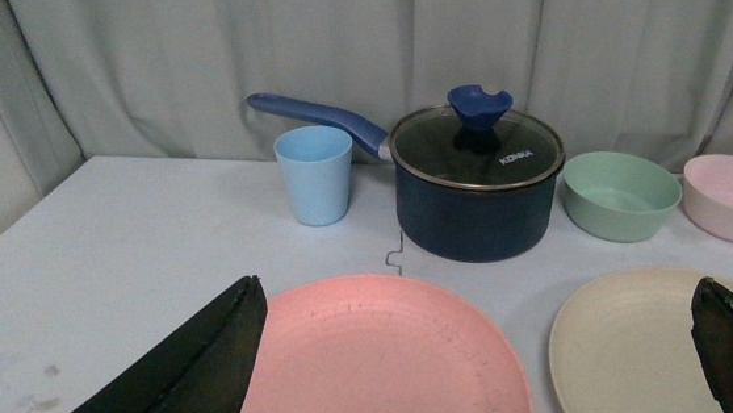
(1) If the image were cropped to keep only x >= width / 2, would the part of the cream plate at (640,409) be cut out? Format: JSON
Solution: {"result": "no"}
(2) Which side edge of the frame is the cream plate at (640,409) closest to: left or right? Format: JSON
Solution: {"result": "right"}
